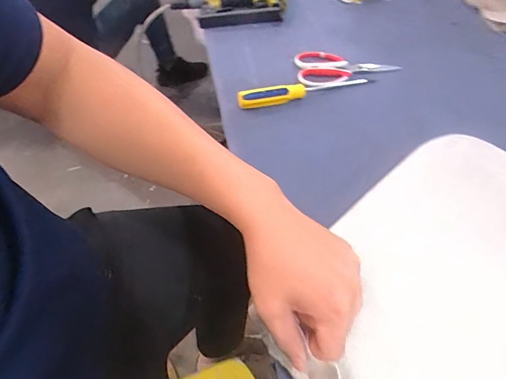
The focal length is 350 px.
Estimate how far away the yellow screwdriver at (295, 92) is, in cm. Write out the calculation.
Edge pixels: (237, 101), (367, 82)
Actual size parallel to the image plane ≈ 22.5 cm
Apparent size = √((367 − 237)² + (101 − 82)²) = 131 px
Distance = focal length × actual size / apparent size = 350 × 22.5 / 131 = 60.1 cm
